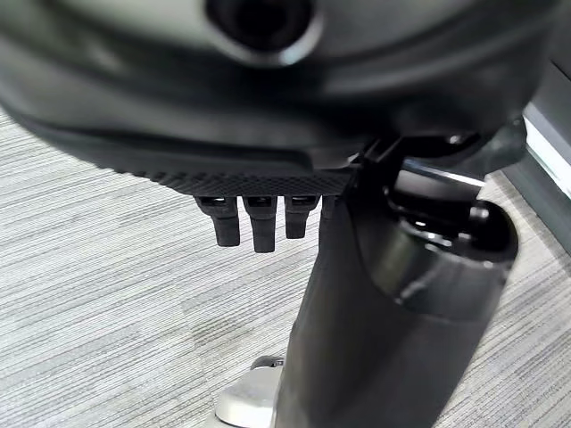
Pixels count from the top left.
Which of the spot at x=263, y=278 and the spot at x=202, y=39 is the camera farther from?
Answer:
spot at x=263, y=278
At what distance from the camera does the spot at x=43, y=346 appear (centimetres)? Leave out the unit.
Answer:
55.1
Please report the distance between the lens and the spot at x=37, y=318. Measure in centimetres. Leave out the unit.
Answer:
56.5
